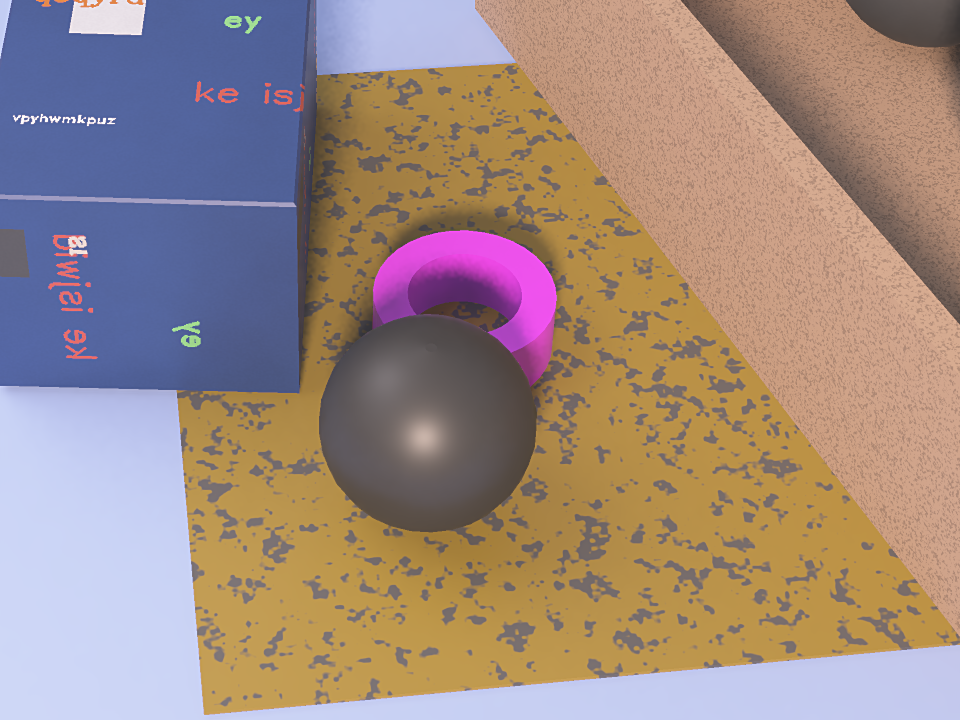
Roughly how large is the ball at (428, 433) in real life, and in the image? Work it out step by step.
Physical size ≈ 5.6 cm
Endpoints: (428, 314), (428, 531)
Apparent size = 531 − 314 = 217 px
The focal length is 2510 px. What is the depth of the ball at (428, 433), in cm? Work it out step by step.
Distance from the camera = focal length × physical size / apparent size = 2510 × 5.6 / 217 = 64.8 cm
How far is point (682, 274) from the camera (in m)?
0.734
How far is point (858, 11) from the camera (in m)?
0.790
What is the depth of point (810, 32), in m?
0.811
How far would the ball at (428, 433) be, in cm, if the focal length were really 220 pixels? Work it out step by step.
Distance from the camera = focal length × physical size / apparent size = 220 × 5.6 / 217 = 5.7 cm
